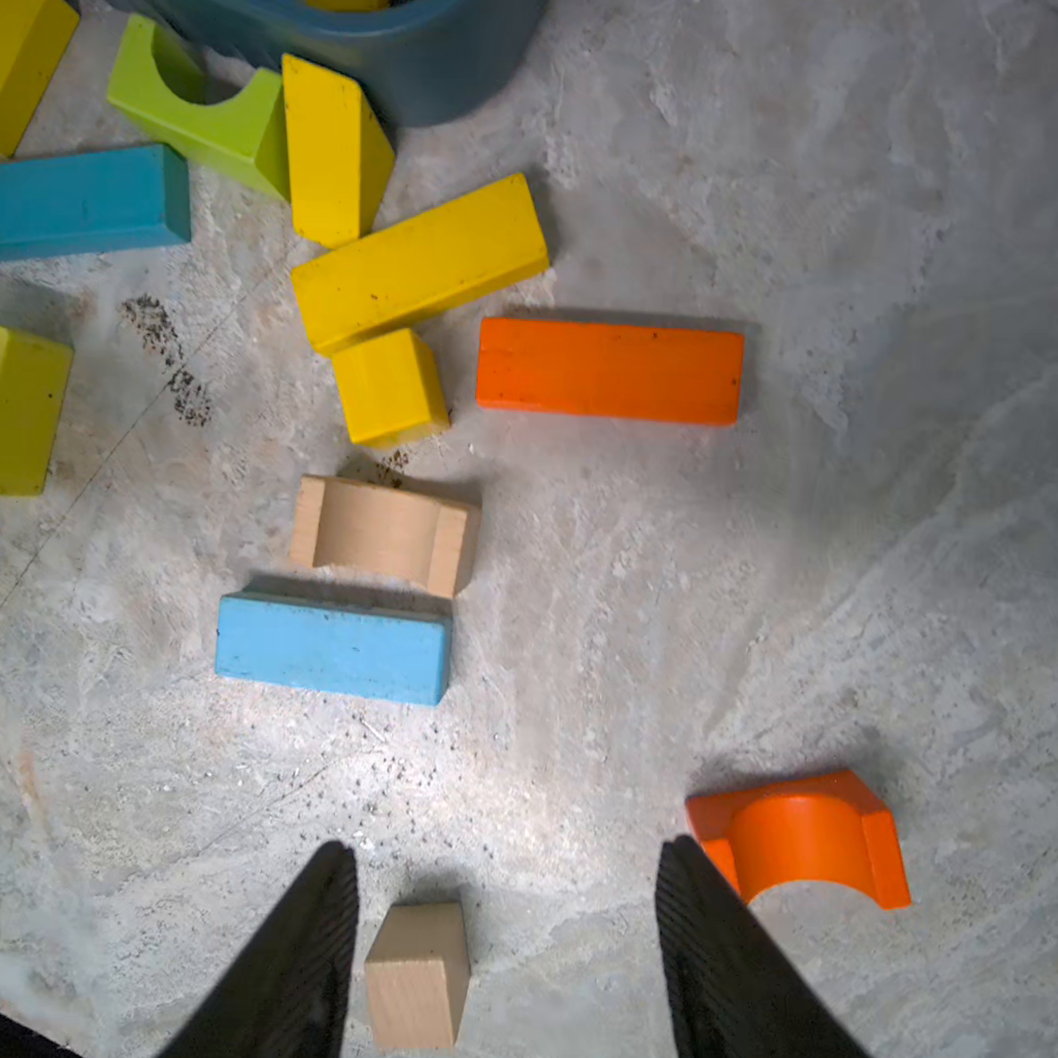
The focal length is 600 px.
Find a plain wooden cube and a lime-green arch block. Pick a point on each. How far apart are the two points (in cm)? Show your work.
Plain wooden cube: at (415, 963), depth ≈ 20.6 cm
Lime-green arch block: at (231, 135), depth ≈ 20.4 cm
Difference in the image plane ≈ 27.1 cm
Depth difference = 20.6 − 20.4 = 0.2 cm
Distance = √(difference in the image plane² + depth difference²) = √(27.1² + 0.2²) = 27.1 cm
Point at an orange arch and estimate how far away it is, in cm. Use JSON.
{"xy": [801, 830], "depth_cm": 20.6}
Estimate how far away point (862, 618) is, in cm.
21.4
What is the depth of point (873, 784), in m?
0.217
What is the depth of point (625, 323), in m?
0.220
